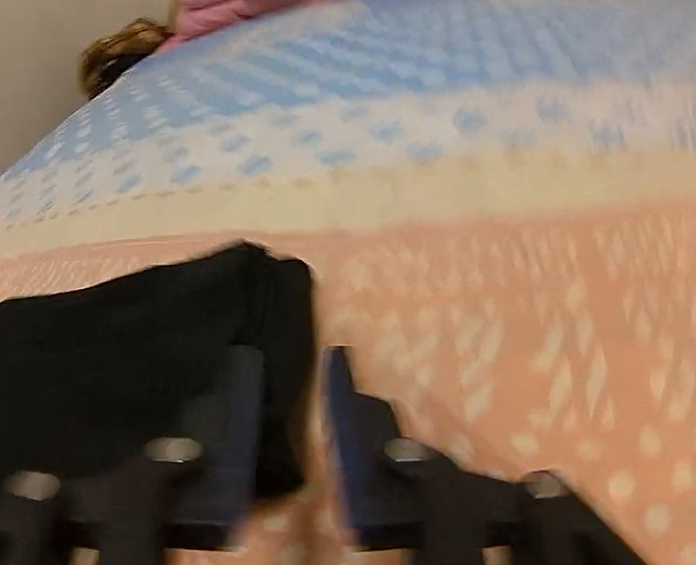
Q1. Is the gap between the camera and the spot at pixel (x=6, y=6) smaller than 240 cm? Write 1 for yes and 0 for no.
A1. 1

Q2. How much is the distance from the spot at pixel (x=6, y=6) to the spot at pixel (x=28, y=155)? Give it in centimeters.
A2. 123 cm.

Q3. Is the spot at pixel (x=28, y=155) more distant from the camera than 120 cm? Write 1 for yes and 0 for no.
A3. 0

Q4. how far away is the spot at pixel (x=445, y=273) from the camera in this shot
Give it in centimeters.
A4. 25 cm.

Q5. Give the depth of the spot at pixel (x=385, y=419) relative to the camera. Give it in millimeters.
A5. 96 mm.

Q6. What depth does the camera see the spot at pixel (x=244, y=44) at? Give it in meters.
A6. 0.86 m.

